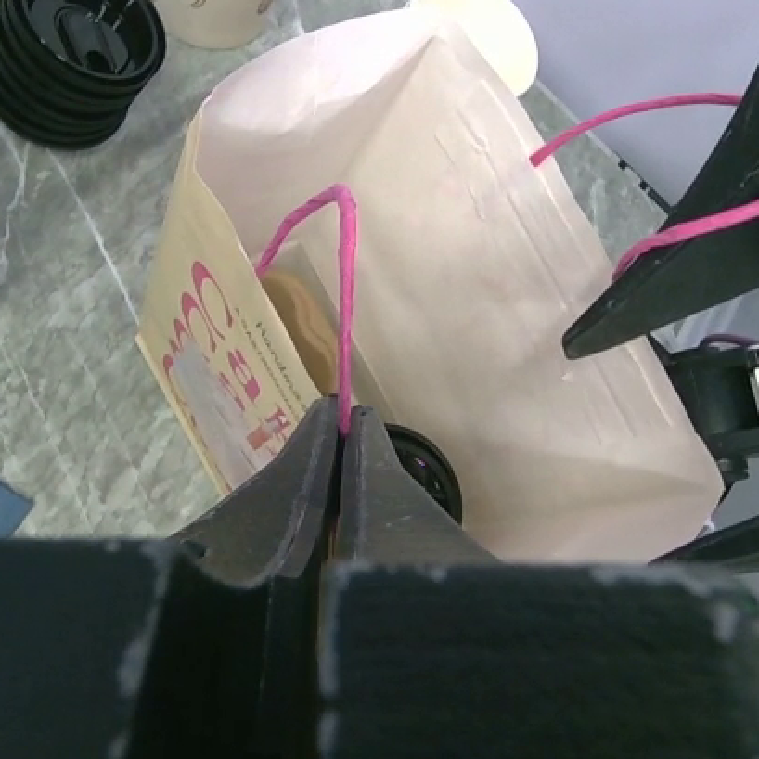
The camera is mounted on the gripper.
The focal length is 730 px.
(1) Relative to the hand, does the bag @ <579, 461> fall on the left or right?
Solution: Easy: right.
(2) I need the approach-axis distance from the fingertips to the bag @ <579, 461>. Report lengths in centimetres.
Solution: 8.5cm forward.
